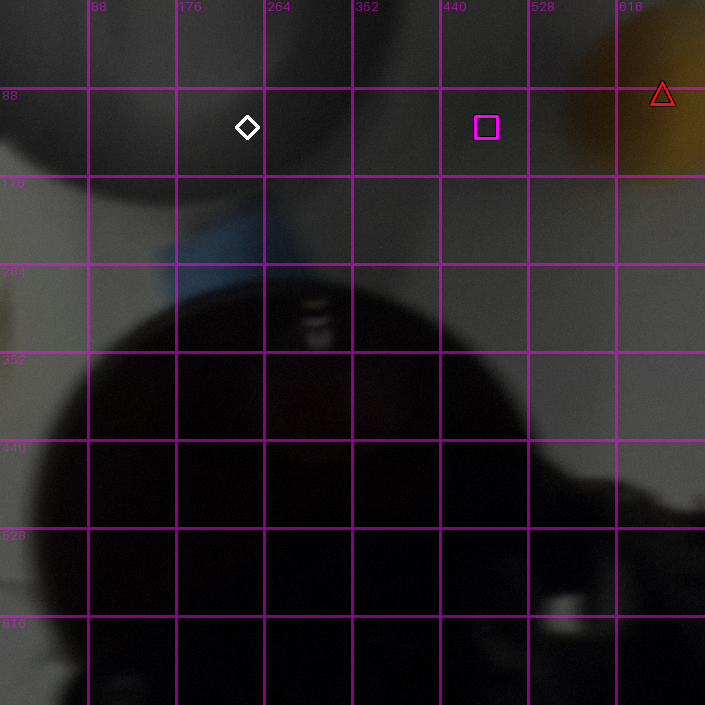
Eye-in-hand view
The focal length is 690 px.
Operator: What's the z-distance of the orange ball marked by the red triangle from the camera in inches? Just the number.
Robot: 10.2
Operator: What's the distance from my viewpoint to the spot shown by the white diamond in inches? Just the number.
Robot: 12.0
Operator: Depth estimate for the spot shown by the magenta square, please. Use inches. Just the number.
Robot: 12.2
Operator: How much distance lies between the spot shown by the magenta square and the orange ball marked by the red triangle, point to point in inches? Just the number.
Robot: 3.0
